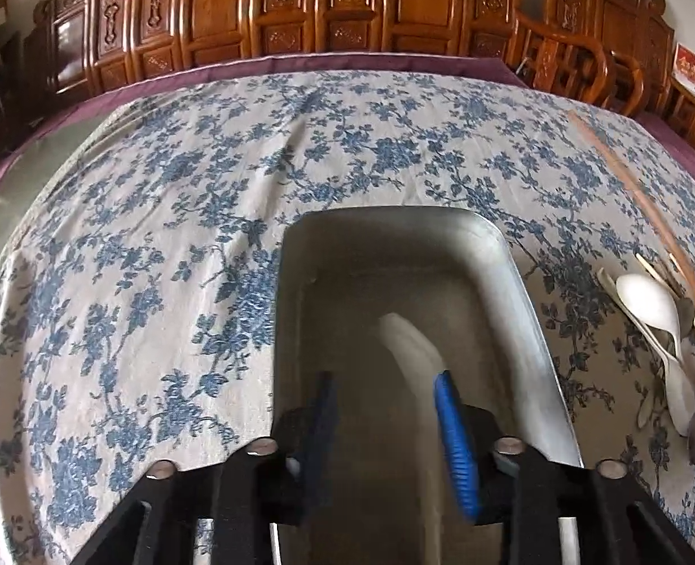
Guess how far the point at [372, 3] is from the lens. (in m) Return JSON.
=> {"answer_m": 0.865}
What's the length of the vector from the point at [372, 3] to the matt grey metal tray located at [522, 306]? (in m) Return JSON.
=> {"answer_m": 1.168}
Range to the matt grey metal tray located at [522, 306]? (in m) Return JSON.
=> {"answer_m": 0.158}
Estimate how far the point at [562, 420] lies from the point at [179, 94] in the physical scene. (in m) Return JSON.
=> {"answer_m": 0.649}
